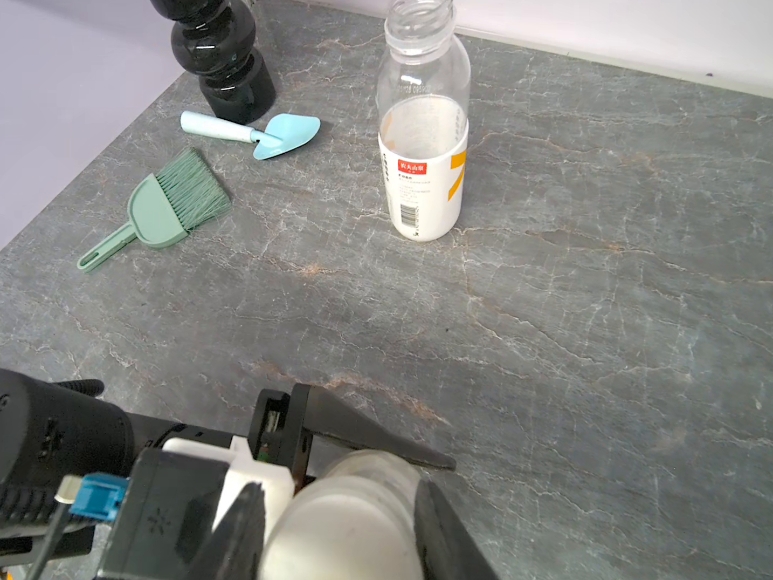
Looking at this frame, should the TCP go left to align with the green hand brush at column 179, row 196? yes
